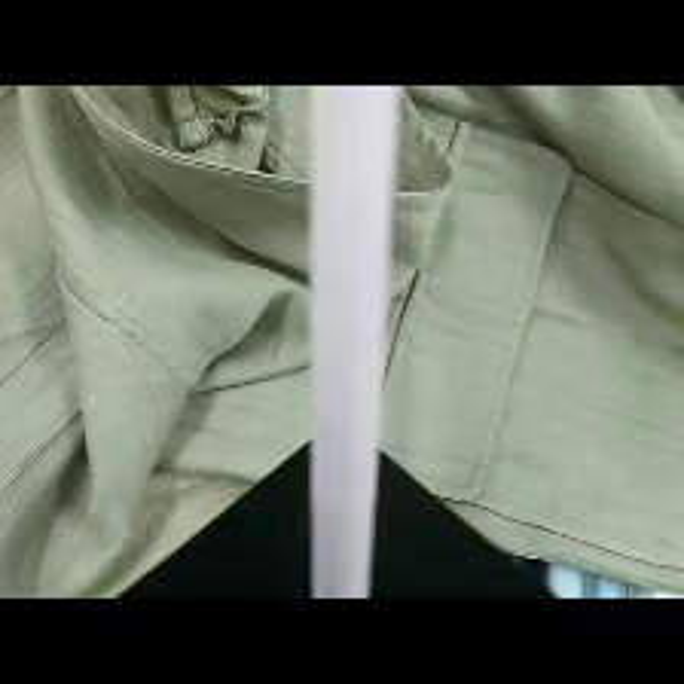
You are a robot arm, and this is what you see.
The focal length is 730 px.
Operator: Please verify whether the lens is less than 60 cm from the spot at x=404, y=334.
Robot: Yes.
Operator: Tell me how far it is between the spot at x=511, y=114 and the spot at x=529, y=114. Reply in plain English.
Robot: 0.8 cm
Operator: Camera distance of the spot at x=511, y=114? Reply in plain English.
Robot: Roughly 29.2 cm from the viewpoint.
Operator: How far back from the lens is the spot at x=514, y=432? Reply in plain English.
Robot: It's about 28.9 cm away.
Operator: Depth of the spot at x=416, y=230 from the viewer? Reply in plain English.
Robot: Approximately 27.1 cm.
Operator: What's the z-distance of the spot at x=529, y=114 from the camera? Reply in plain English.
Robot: It's roughly 28.7 cm from the lens.
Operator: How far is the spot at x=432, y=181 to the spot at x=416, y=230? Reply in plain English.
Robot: I get 2.3 cm.
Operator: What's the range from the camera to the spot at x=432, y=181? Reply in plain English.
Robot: Approximately 28.0 cm.
